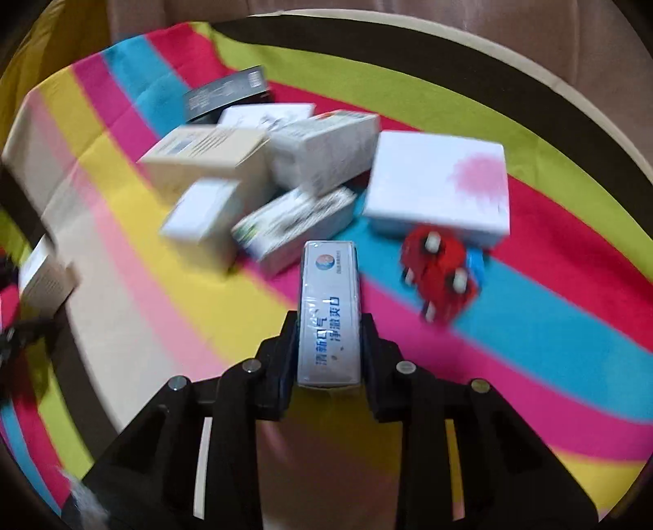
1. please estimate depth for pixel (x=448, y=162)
From the lens, pixel (x=448, y=162) is about 124 mm away.
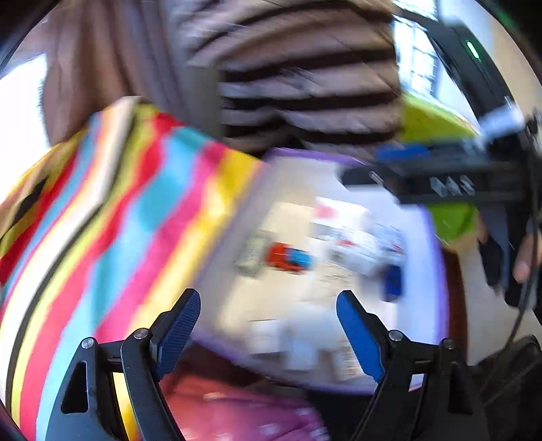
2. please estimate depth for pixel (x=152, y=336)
From the lens, pixel (x=152, y=336) is about 67 mm away.
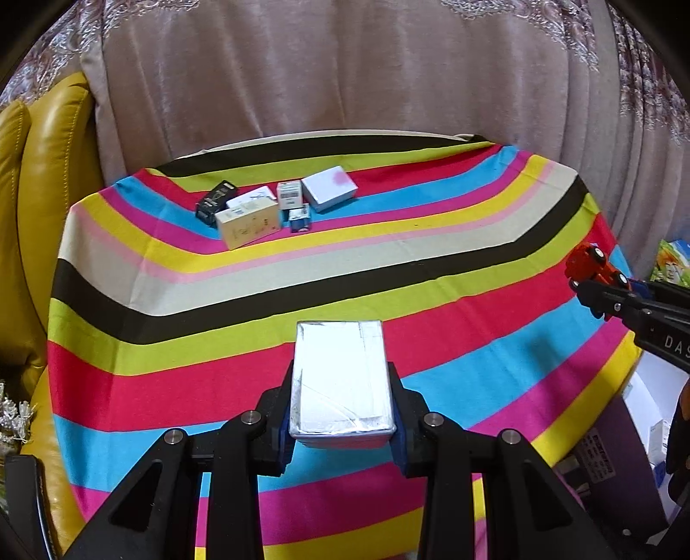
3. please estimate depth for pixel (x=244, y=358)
From the lens, pixel (x=244, y=358) is about 239 mm away.
